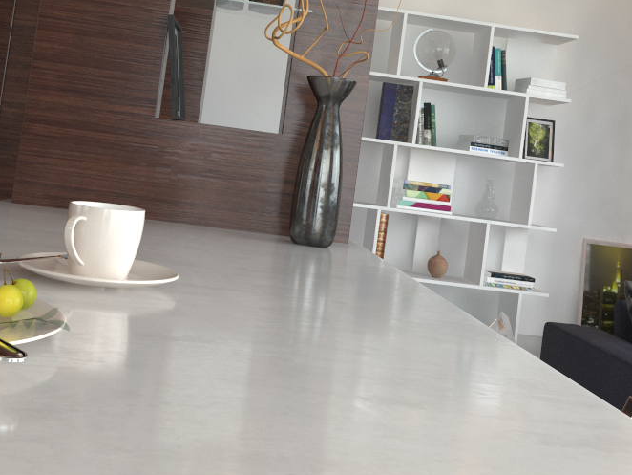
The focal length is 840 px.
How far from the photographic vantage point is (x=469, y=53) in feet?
15.9

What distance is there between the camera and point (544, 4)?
489 centimetres

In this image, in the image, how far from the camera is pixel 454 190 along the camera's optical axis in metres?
4.93

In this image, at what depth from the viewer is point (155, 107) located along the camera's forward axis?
179 cm

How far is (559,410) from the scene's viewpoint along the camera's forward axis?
68 centimetres

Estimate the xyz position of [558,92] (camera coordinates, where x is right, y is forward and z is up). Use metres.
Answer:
(1.36, 4.69, 0.81)

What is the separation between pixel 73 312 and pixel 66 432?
323 mm

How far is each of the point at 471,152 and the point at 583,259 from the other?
1025mm

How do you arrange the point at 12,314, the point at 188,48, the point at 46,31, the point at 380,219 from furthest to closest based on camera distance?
the point at 380,219 > the point at 188,48 > the point at 46,31 > the point at 12,314

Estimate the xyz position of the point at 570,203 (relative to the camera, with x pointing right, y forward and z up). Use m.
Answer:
(1.50, 5.02, 0.21)

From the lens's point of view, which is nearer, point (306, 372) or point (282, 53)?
point (306, 372)

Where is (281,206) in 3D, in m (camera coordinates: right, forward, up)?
(-0.08, 1.85, 0.07)

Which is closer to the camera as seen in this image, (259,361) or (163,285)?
(259,361)

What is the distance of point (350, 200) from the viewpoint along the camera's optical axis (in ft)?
6.11

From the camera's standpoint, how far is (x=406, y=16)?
448 centimetres

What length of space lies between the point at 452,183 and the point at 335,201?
1.37 meters

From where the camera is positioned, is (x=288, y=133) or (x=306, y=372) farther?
(x=288, y=133)

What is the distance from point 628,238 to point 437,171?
1.23 meters

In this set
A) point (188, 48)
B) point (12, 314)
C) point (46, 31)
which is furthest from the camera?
point (188, 48)

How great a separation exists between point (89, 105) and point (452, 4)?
3478 mm

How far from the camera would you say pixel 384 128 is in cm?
461

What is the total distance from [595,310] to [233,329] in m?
4.59

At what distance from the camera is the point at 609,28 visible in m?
4.95
